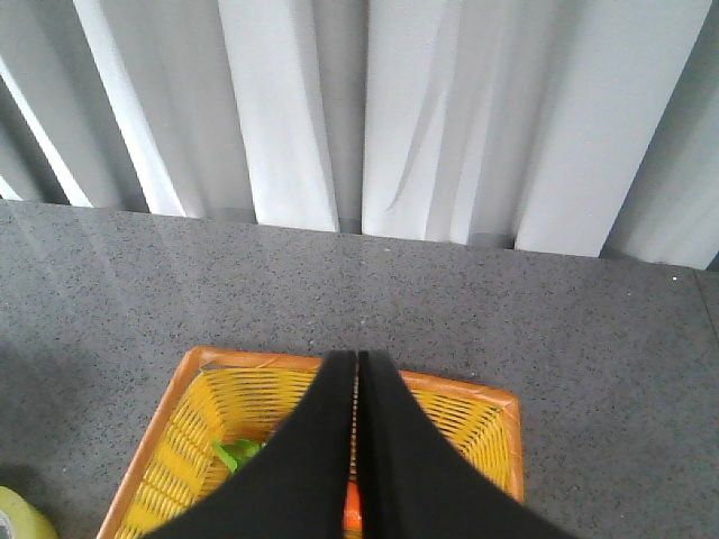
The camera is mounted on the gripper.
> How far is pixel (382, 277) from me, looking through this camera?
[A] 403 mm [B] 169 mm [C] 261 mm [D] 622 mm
D
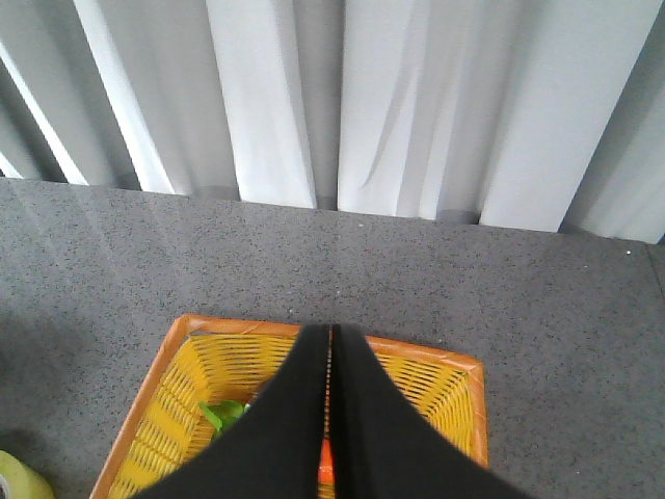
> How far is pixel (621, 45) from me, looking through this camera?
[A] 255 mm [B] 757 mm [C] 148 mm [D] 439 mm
D
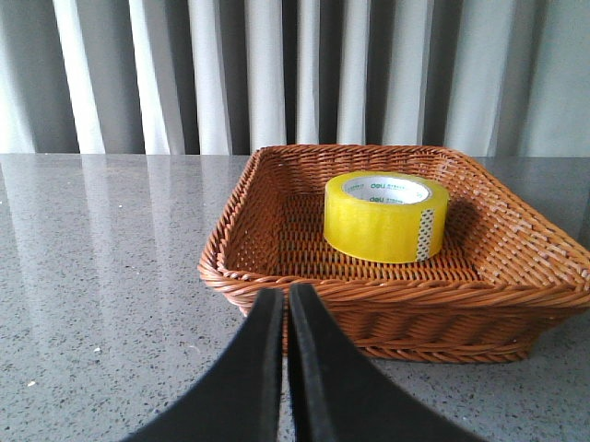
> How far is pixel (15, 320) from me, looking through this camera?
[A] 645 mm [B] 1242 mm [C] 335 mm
C
